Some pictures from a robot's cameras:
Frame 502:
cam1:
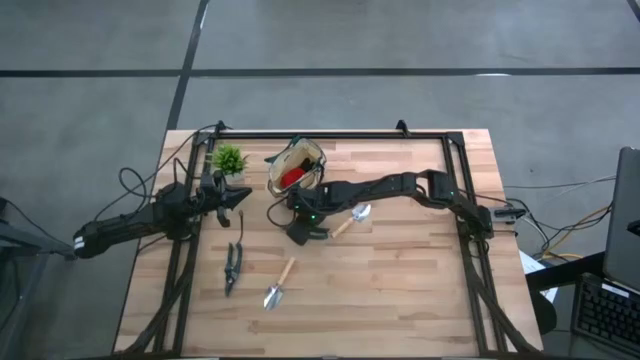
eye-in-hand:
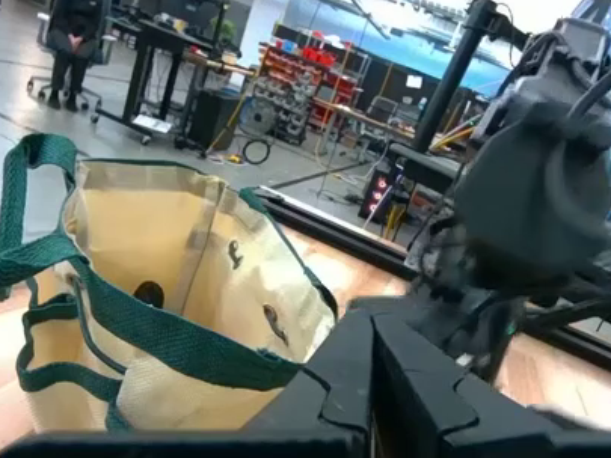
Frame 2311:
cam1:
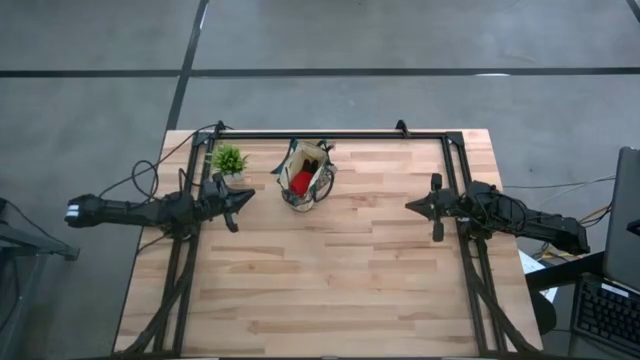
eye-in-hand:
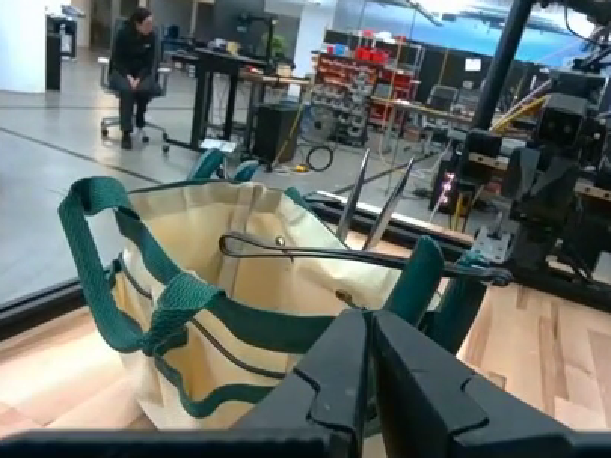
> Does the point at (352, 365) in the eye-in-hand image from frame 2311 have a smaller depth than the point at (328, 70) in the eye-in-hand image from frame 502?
yes
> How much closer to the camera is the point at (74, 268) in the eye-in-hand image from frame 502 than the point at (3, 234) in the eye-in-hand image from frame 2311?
208.3 cm
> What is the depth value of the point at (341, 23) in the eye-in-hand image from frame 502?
413.2 cm
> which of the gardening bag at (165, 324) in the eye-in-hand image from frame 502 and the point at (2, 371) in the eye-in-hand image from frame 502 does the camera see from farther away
the point at (2, 371) in the eye-in-hand image from frame 502
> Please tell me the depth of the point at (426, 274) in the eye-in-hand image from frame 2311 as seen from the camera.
17.9 cm
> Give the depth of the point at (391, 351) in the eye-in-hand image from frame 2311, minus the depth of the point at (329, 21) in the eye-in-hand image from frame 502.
-405.9 cm
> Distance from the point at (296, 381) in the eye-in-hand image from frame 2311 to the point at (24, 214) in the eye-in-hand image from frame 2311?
281.1 cm
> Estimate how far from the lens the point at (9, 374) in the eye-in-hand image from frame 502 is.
30.7 cm
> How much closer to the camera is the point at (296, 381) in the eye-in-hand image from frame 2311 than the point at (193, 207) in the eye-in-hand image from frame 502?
27.0 cm
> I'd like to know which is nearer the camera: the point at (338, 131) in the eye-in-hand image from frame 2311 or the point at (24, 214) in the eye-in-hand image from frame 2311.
the point at (24, 214) in the eye-in-hand image from frame 2311
